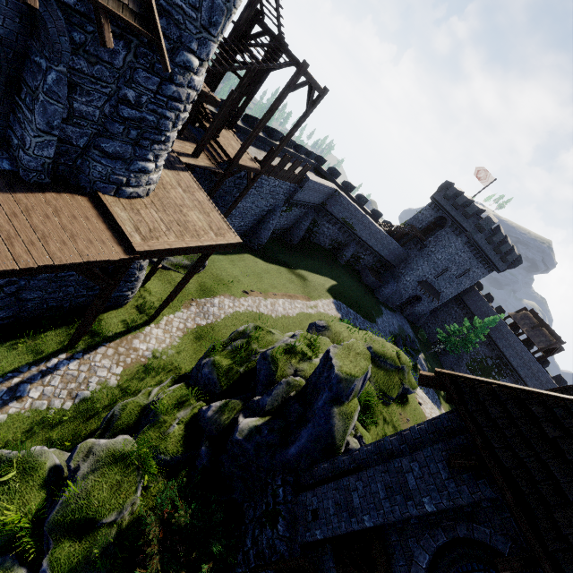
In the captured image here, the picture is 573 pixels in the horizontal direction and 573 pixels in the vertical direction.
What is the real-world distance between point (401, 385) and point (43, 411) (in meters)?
16.7

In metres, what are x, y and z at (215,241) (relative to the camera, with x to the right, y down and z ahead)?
(-2.79, -1.77, 11.22)

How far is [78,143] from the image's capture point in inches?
301

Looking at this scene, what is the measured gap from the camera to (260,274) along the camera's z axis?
26.2m

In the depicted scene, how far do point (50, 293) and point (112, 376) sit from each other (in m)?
3.78

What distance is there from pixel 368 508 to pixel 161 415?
6381mm

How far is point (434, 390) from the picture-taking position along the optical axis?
1362 inches

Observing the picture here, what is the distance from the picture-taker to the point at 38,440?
8.88 meters

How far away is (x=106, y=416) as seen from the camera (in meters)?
9.04

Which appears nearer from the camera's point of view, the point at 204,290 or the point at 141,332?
the point at 141,332

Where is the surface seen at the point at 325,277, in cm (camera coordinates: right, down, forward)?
(460, -111, 3388)

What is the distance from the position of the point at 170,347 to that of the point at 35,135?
9.59 meters

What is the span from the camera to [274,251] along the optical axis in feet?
107

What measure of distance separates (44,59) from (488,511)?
12.3 meters

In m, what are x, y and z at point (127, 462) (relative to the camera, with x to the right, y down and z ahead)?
(-4.23, 4.68, 7.62)

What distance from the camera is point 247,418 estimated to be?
871 centimetres

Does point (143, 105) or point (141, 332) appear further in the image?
point (141, 332)

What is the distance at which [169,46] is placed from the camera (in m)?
7.07

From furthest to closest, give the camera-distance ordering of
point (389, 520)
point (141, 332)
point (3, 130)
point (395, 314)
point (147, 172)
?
point (395, 314)
point (141, 332)
point (147, 172)
point (3, 130)
point (389, 520)

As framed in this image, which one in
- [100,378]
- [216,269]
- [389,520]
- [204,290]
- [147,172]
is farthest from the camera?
[216,269]

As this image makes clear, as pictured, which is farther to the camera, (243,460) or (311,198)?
(311,198)

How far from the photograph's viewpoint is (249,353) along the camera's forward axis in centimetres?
1225

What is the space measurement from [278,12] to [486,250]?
37.7 m
